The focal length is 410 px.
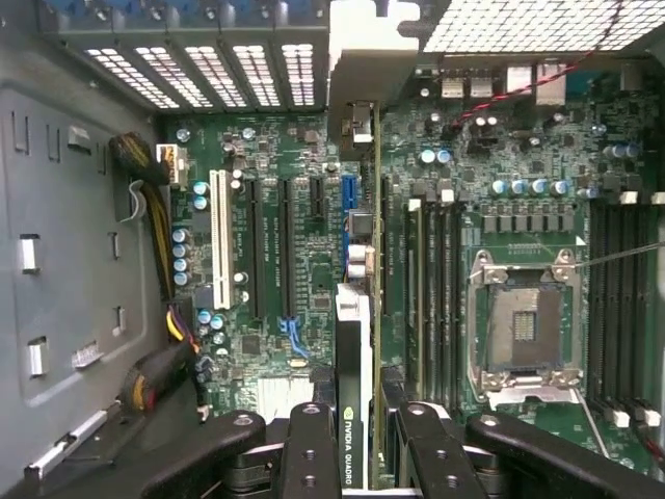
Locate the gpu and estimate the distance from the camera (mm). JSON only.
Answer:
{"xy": [353, 343], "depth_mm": 132}

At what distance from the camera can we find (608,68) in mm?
246

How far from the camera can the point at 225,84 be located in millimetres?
213

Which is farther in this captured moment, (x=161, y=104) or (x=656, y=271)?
(x=656, y=271)

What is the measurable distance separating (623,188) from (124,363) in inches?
12.79

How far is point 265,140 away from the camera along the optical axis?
264 millimetres

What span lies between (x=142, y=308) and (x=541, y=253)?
0.26m

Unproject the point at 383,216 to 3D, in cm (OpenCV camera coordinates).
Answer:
(3.4, -2.4, 26.3)

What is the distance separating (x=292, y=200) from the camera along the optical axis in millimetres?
265

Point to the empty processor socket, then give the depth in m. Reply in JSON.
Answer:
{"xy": [525, 327], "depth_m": 0.273}

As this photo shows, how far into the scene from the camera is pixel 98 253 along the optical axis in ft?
0.63

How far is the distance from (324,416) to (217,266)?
0.550 ft

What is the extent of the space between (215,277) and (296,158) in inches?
3.61

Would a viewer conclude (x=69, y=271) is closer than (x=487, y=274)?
Yes

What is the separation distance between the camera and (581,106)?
0.27 m

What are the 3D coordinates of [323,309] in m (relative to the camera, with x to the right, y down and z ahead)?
(-0.005, 0.036, 0.271)

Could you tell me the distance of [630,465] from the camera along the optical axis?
0.28 metres

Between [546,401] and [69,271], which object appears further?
[546,401]

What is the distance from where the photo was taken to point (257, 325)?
0.27 meters

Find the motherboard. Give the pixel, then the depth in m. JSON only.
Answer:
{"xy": [270, 135], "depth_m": 0.264}
